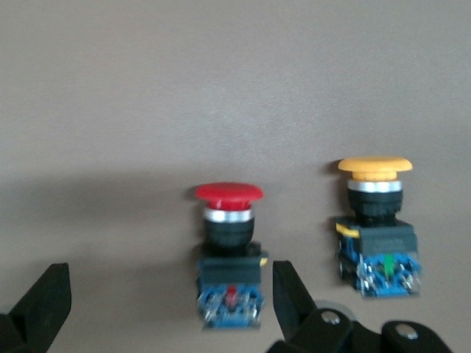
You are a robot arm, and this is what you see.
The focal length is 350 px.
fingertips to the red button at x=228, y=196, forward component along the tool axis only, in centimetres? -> 2.1
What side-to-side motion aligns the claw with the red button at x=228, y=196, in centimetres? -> 2.9 to the right
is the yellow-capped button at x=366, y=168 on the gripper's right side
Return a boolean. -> true
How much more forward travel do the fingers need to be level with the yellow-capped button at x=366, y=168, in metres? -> 0.032
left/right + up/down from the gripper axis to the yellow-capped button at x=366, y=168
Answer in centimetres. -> 10.8 to the right / 4.2 up
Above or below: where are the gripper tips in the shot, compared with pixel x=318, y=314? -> above
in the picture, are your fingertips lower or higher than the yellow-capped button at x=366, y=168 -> lower
